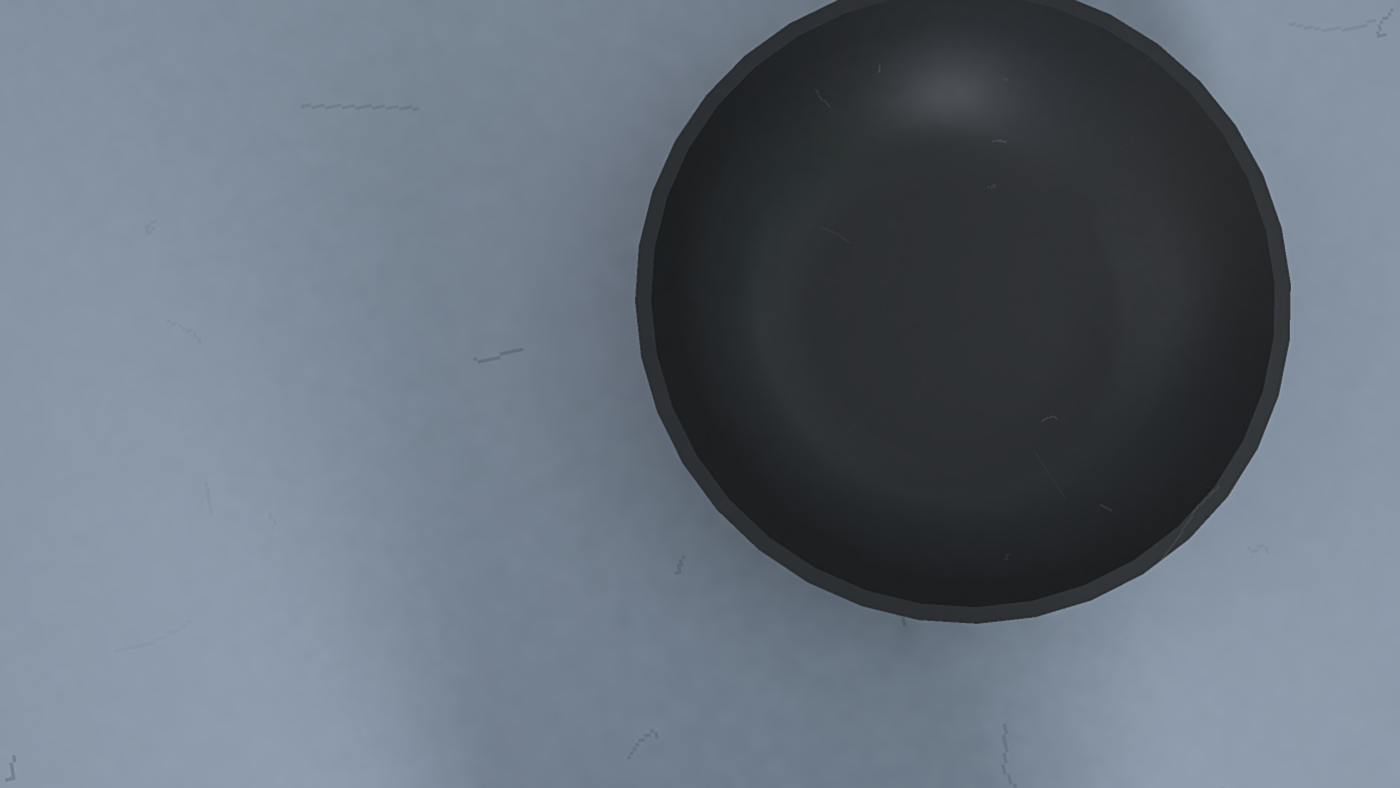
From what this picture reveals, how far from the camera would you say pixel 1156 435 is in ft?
0.874

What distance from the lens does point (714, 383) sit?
0.876 feet

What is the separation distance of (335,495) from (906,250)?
12.7 cm

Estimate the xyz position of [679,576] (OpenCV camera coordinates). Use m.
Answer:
(-0.004, 0.037, 0.278)

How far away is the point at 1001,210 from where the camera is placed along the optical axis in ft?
0.923

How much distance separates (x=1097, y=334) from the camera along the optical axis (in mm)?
278

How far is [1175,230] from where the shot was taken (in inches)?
10.65

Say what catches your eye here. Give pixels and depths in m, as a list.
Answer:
- bowl (963,303): 0.279 m

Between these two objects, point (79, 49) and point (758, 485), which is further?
point (79, 49)

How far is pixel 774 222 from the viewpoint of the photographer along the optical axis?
279 mm

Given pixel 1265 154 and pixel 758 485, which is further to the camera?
pixel 1265 154

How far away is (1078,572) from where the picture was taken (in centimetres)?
25.3

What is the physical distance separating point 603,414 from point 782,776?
0.267ft

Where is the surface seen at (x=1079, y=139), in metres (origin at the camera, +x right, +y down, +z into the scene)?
(0.076, -0.051, 0.276)

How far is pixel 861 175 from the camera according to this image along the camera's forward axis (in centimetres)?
28.2

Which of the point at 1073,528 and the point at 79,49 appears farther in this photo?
the point at 79,49

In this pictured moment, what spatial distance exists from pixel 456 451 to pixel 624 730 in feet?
0.217
